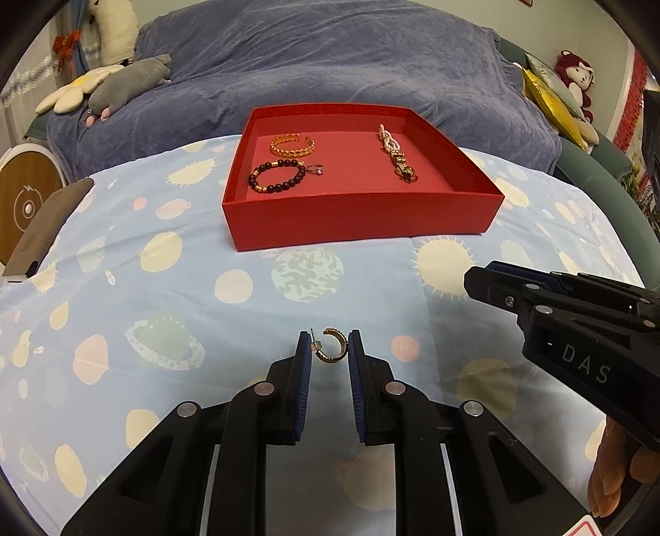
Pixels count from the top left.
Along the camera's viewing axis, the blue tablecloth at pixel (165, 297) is 166 mm out.
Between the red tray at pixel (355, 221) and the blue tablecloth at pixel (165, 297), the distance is 159 mm.
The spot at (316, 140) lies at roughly 322 mm from the camera.
